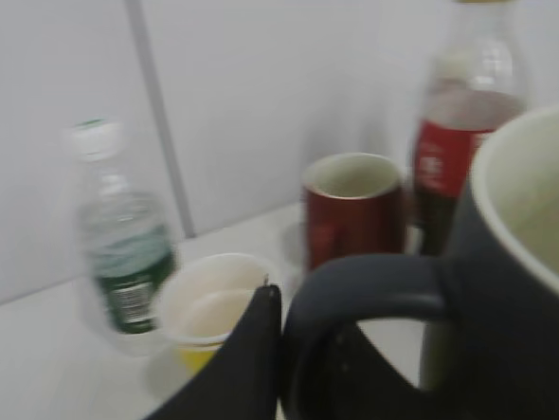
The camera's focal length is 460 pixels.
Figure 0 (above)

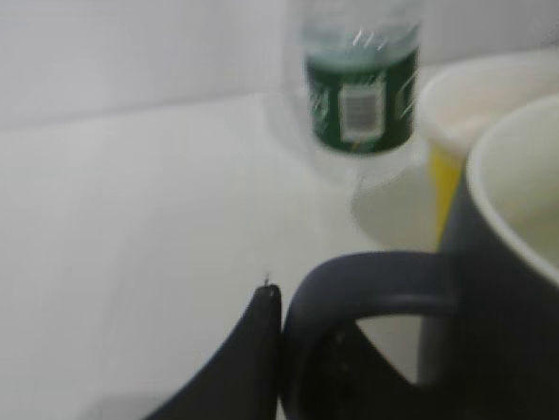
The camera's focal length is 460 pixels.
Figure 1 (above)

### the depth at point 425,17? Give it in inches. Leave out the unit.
13.5

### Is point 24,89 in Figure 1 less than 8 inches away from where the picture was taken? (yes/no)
No

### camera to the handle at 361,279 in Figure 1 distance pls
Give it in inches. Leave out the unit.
3.7

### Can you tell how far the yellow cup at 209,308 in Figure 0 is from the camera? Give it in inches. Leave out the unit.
12.1

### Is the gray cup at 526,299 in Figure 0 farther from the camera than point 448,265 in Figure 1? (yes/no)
No

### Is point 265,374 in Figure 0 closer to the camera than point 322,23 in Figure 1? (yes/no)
Yes

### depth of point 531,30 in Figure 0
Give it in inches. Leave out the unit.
21.2

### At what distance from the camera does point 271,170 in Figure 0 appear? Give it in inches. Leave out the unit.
19.2

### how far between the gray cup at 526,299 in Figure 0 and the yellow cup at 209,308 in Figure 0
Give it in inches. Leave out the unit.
9.9

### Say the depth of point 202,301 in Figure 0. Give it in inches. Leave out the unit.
12.1

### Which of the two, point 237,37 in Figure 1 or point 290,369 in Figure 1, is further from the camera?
point 237,37 in Figure 1

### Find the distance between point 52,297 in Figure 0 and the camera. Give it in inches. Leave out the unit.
16.8

